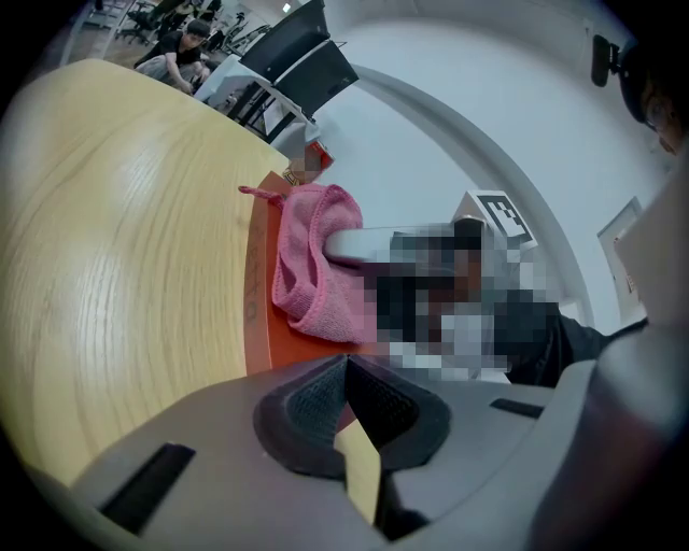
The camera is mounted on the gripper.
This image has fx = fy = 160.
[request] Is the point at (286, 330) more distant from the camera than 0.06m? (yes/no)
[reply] yes
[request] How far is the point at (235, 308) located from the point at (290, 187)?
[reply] 0.154m
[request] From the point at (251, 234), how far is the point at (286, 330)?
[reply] 0.102m
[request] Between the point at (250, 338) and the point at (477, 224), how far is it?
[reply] 0.179m
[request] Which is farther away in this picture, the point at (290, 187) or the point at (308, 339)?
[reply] the point at (290, 187)
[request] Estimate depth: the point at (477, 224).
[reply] 0.097m
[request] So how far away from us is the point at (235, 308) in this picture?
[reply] 0.106m
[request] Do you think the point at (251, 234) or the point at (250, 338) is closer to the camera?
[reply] the point at (250, 338)
